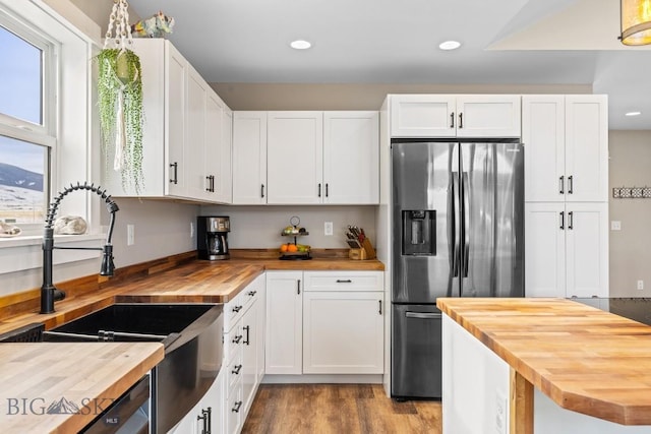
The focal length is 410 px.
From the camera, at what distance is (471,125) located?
302 cm

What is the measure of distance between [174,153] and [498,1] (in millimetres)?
1980

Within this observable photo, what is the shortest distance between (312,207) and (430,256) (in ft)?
4.08

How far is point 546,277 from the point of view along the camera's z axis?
3.03 metres

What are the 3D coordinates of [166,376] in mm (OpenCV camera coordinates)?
(-458, 459, 1182)

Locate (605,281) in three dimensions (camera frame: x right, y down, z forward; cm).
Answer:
(209, 48, 306)

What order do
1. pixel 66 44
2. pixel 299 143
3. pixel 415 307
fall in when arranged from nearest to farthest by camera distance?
pixel 66 44, pixel 415 307, pixel 299 143

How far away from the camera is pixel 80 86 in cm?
192

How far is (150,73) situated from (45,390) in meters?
1.64

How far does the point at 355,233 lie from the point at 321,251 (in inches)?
14.1

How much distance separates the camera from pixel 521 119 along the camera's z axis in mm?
3023

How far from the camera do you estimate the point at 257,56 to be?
3.09 m

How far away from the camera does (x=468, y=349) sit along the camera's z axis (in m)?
1.43

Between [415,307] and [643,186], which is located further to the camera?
[643,186]

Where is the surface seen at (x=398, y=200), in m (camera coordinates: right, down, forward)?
(0.51, -0.11, 2.87)

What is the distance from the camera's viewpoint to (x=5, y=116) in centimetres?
158

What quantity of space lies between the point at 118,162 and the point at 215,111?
1.13 metres

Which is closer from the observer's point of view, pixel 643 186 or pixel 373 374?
pixel 373 374

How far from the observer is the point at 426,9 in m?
2.41

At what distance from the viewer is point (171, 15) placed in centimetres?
247

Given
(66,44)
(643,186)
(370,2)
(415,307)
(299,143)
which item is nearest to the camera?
(66,44)

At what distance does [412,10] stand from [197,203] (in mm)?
2180

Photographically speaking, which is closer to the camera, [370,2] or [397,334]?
[370,2]
